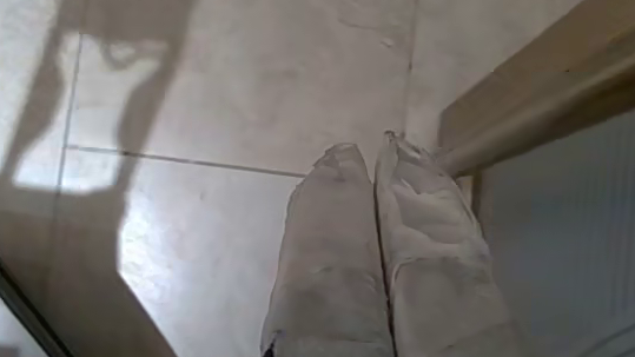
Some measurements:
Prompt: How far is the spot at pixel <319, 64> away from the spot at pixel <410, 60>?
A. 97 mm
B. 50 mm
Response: A

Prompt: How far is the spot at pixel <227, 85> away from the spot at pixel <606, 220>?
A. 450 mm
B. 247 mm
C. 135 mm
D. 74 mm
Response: A

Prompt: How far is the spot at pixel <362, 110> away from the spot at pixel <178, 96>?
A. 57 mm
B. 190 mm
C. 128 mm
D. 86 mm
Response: B

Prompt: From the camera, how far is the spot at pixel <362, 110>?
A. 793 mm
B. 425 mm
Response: A

